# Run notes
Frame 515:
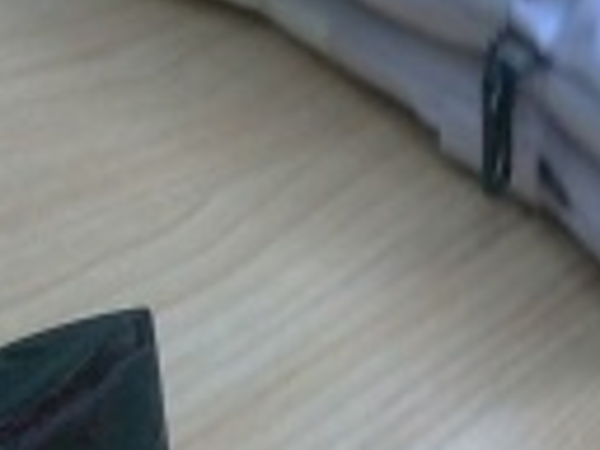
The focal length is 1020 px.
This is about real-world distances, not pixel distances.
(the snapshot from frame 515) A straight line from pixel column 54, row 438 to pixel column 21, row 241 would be 15.0 centimeters long.
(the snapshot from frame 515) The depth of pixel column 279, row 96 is 25.3 centimeters.
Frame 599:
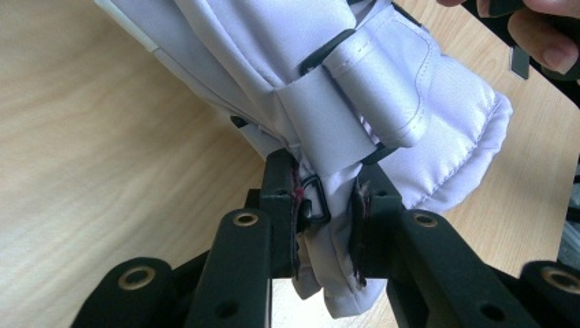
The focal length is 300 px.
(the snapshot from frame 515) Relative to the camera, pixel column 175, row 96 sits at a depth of 25.6 centimeters.
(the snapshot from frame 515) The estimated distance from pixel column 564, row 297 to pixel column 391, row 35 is 6.5 centimeters.
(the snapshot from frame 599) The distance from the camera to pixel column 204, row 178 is 17.0 centimeters.
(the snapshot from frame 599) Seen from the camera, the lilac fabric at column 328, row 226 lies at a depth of 9.2 centimeters.
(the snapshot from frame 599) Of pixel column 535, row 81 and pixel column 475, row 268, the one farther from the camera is pixel column 535, row 81.
